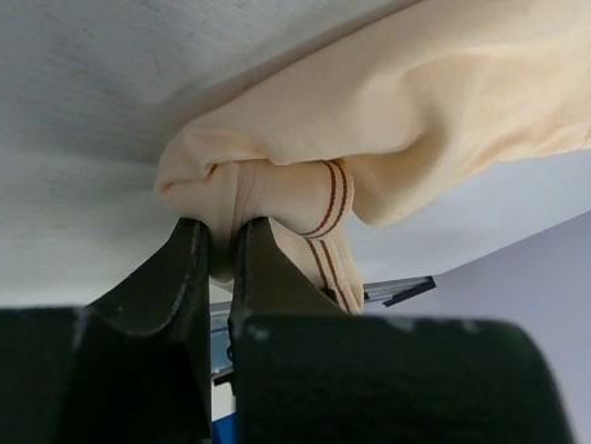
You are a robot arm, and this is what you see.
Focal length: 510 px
does the cloth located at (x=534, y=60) fall within 4 cm of gripper tips
No
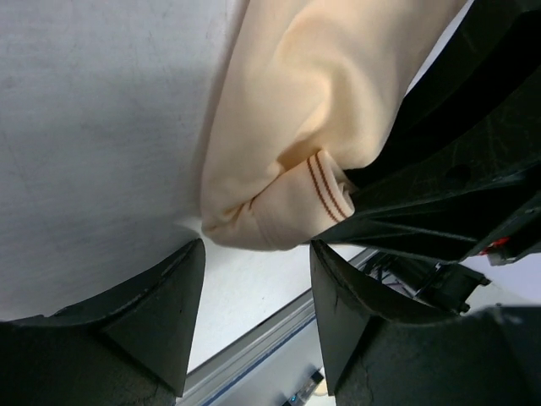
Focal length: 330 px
does the cloth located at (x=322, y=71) fall within 4 cm of gripper tips
No
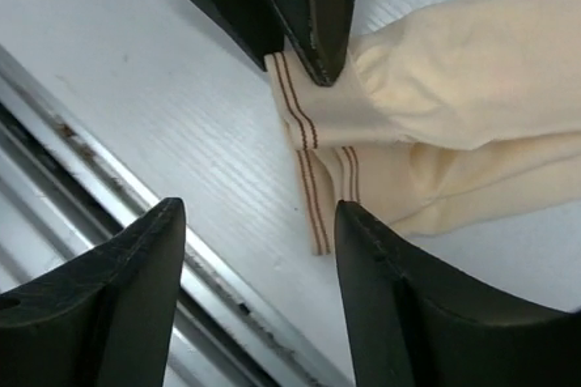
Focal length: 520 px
does the cloth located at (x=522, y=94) fall within 8 cm of gripper tips
No
